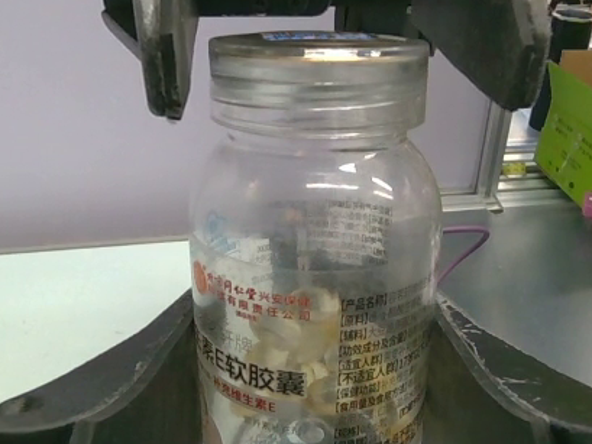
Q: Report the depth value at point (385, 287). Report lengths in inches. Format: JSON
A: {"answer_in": 4.3}
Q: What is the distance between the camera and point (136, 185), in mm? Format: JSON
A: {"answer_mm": 821}
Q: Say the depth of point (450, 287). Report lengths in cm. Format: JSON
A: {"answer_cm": 71.1}
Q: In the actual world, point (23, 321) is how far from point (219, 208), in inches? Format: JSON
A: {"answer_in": 26.7}
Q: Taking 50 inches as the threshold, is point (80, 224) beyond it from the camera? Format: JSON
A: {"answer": false}
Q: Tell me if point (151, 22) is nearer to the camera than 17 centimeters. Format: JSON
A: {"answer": true}
